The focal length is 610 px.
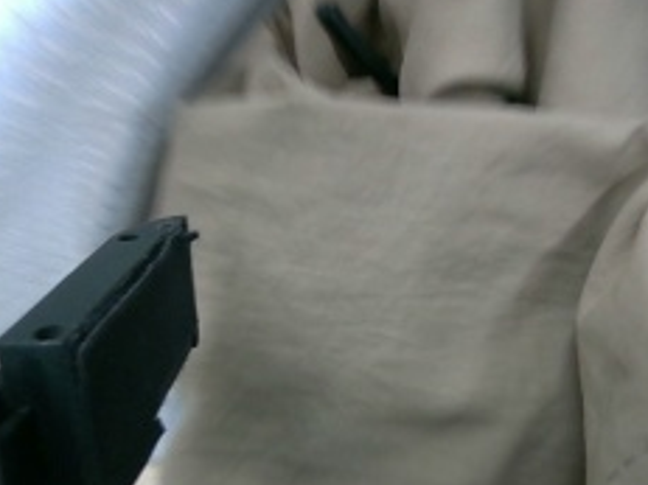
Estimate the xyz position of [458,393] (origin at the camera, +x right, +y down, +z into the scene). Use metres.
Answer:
(0.019, 0.021, 0.084)

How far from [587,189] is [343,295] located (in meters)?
0.039

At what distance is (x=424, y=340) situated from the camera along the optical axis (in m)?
0.086

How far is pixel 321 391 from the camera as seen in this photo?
3.48 inches

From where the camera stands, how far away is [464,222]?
0.287 ft

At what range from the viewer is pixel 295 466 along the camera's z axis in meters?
0.091

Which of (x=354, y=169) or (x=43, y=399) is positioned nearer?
(x=43, y=399)

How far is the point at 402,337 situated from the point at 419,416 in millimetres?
11

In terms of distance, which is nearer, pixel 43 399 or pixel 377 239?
pixel 43 399

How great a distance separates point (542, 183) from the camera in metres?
0.087

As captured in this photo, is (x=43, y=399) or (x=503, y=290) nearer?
(x=43, y=399)

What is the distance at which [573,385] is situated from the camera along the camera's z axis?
8.4 centimetres

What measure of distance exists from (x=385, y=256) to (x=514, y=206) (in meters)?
0.020

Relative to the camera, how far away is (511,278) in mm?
87

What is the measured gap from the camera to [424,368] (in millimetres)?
85

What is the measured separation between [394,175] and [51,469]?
0.056 metres

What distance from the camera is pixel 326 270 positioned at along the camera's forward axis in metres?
0.089

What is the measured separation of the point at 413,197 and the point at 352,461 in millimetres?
39

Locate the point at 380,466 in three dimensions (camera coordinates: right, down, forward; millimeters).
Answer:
(8, 31, 87)

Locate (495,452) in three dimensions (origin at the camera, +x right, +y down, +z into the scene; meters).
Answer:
(0.024, 0.029, 0.084)
